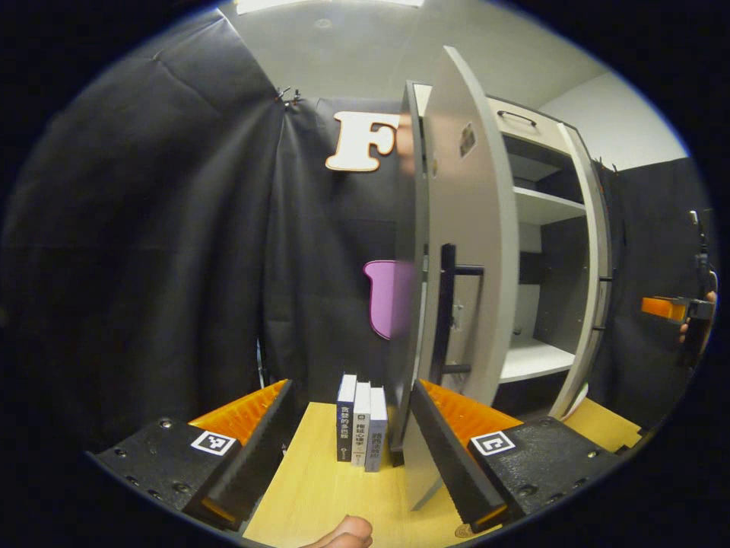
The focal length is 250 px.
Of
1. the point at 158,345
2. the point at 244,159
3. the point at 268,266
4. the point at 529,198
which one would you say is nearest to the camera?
the point at 158,345

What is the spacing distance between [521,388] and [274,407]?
807 mm

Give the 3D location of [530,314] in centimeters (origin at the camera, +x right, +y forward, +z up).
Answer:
(53.9, 64.8, -14.6)

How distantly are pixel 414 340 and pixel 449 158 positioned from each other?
316mm

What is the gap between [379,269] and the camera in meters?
0.73

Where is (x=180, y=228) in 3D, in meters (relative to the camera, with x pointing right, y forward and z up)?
(-0.356, 0.365, 0.102)

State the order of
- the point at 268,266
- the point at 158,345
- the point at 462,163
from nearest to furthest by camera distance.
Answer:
the point at 462,163
the point at 158,345
the point at 268,266

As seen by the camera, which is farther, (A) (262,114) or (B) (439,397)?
(A) (262,114)

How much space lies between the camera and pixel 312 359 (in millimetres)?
716

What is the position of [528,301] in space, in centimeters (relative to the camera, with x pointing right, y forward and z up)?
(52.7, 64.8, -9.8)

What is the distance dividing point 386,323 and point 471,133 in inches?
25.18

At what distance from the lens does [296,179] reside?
2.302ft

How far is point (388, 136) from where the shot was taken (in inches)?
27.07

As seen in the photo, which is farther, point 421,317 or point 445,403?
point 421,317

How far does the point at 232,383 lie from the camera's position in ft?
1.65

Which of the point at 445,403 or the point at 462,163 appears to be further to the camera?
the point at 462,163

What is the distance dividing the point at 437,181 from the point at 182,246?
47.1 centimetres

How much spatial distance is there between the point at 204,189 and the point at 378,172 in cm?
50.6

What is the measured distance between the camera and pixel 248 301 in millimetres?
597

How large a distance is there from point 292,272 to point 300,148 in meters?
0.48

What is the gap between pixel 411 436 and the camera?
1.181 feet

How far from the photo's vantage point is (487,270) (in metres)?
0.17

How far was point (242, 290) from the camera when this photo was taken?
1.880 feet
